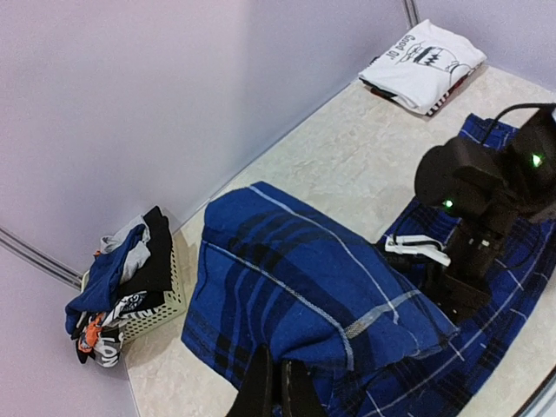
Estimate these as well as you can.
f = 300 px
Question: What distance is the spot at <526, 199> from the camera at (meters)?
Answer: 0.201 meters

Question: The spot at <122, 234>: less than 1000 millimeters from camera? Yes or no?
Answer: Yes

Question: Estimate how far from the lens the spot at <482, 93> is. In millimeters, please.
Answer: 504 millimeters

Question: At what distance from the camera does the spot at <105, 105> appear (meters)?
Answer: 0.487 meters

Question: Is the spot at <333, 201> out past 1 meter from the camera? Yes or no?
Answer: No

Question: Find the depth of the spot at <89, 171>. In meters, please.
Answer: 0.538 meters

